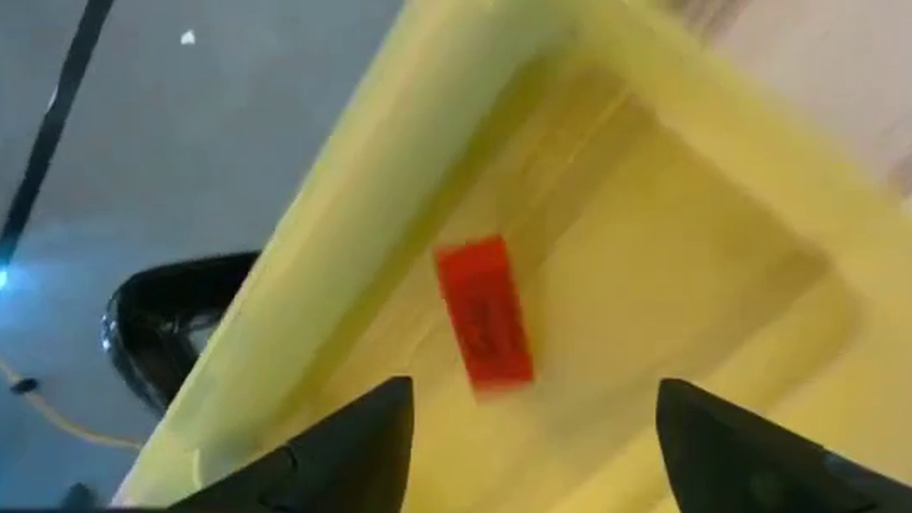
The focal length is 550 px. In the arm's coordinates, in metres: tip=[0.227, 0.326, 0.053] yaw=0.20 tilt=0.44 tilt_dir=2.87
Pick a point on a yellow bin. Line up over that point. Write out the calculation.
Yellow bin: pixel (663, 306)
Spot straight below the gripper: (606, 347)
Offset right in the image ~ 0.015 m
Offset up in the image ~ 0.012 m
Image right, in the arm's axes = (cos(yaw), sin(yaw)) = (cos(0.20), sin(0.20)) = (0.980, 0.199)
Image up, in the arm's axes = (-sin(yaw), cos(yaw)) = (-0.199, 0.980)
Move = offset right * image right + offset up * image up = 0.015 * (0.980, 0.199) + 0.012 * (-0.199, 0.980) = (0.012, 0.015) m
Target = tip + move = (0.227, 0.326) + (0.012, 0.015) = (0.239, 0.341) m
Length of the move = sqrt(0.012**2 + 0.015**2) = 0.019 m
Lined up already (within 0.02 m)? 0.019 < 0.02, so yes
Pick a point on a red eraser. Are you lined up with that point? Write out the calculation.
Red eraser: pixel (484, 315)
Spot straight below the gripper: (606, 347)
Offset right in the image ~ -0.035 m
Offset up in the image ~ 0.009 m
Image right, in the arm's axes = (cos(yaw), sin(yaw)) = (cos(0.20), sin(0.20)) = (0.980, 0.199)
Image up, in the arm's axes = (-sin(yaw), cos(yaw)) = (-0.199, 0.980)
Move = offset right * image right + offset up * image up = -0.035 * (0.980, 0.199) + 0.009 * (-0.199, 0.980) = (-0.036, 0.002) m
Target = tip + move = (0.227, 0.326) + (-0.036, 0.002) = (0.191, 0.328) m
Length of the move = sqrt((-0.036)**2 + 0.002**2) = 0.036 m
Lined up (within 0.02 m)? 0.036 >= 0.02, so no
